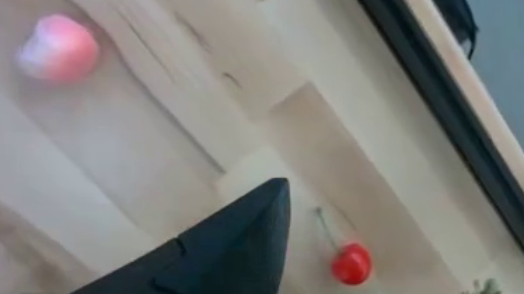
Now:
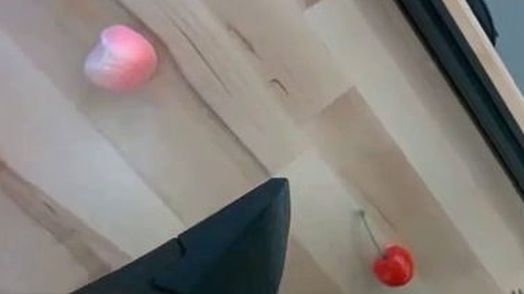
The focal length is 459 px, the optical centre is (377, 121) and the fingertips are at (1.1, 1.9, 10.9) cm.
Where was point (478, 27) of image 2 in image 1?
[440, 21]
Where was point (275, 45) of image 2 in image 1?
[227, 37]
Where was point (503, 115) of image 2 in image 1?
[463, 109]
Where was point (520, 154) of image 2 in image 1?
[480, 149]
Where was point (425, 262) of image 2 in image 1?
[382, 260]
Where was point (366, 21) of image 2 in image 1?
[323, 14]
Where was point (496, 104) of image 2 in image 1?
[456, 98]
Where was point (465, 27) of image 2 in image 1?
[427, 21]
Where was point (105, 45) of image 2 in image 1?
[42, 35]
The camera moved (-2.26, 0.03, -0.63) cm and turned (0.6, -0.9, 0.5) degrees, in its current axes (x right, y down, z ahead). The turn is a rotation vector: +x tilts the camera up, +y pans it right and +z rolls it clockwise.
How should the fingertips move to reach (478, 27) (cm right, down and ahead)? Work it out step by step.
Match in image 1: (440, 21)
Lens distortion: small
Corrected for the turn = (440, 21) rotated by (-0.6, 0.9, -0.5) degrees = (446, 25)
Parallax in x = 446 − 478 = -32 px
Pixels from centre = 446 − 377 = 69 px
Depth = (focal length × move right − pixels from centre × move ahead) ÷ parallax = (459 × (-2.26) − 69 × (-0.63)) ÷ (-32) = (-1037.34 − (-43.47)) ÷ (-32) = -993.87 ÷ (-32) = 31.1 cm
Right of the camera = (x − centre x) × depth ÷ focal length = (478 − 377) × 31.1 ÷ 459 = 6.8 cm
Down from the camera = (y − centre y) × depth ÷ focal length = (27 − 121) × 31.1 ÷ 459 = -6.4 cm
Offset = (right, down, depth) − fingertips = (6.8, -6.4, 31.1) − (1.1, 1.9, 10.9) = (5.7, -8.3, 20.2) cm
Between the fingers? no
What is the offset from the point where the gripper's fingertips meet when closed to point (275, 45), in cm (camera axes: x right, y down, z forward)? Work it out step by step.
Match in image 1: (227, 37)
Lens distortion: small
Corrected for the turn = (227, 37) rotated by (-0.6, 0.9, -0.5) degrees = (235, 44)
Parallax in x = 235 − 275 = -40 px
Pixels from centre = 235 − 377 = -142 px
Depth = (focal length × move right − pixels from centre × move ahead) ÷ parallax = (459 × (-2.26) − (-142) × (-0.63)) ÷ (-40) = (-1037.34 − 89.46) ÷ (-40) = -1126.8 ÷ (-40) = 28.2 cm
Right of the camera = (x − centre x) × depth ÷ focal length = (275 − 377) × 28.2 ÷ 459 = -6.3 cm
Down from the camera = (y − centre y) × depth ÷ focal length = (45 − 121) × 28.2 ÷ 459 = -4.7 cm
Offset = (right, down, depth) − fingertips = (-6.3, -4.7, 28.2) − (1.1, 1.9, 10.9) = (-7.4, -6.6, 17.3) cm
Between the fingers? no
